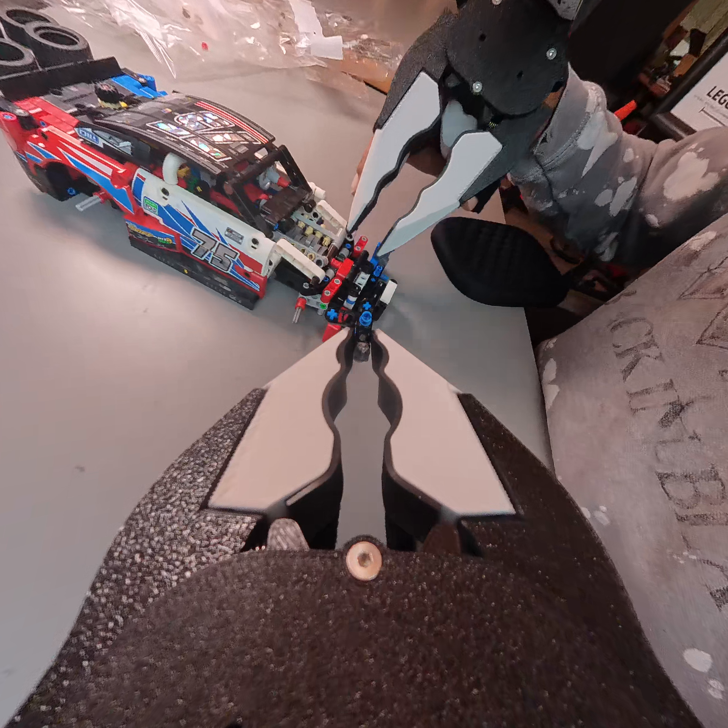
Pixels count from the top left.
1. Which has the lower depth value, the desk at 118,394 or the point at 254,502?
the point at 254,502
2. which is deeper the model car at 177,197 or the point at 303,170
the point at 303,170
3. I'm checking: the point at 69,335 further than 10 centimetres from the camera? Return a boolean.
true
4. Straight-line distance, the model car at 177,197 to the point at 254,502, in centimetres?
21.5 centimetres
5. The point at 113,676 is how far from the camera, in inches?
1.6 inches
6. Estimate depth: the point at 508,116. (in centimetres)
18.9 centimetres
